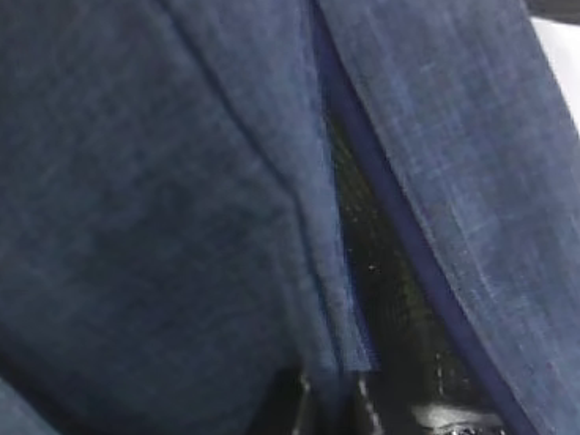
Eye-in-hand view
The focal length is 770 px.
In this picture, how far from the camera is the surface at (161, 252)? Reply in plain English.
Looking through the camera, the surface at (161, 252) is about 11.6 centimetres away.

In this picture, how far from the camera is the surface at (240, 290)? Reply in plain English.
Looking through the camera, the surface at (240, 290) is about 11.3 centimetres away.

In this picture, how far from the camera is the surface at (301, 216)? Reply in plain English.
Looking through the camera, the surface at (301, 216) is about 10.3 centimetres away.

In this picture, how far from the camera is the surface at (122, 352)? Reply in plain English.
Looking through the camera, the surface at (122, 352) is about 12.9 centimetres away.

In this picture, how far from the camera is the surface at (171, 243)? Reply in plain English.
Looking through the camera, the surface at (171, 243) is about 11.4 centimetres away.

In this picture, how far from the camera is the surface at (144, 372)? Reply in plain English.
Looking through the camera, the surface at (144, 372) is about 12.9 centimetres away.

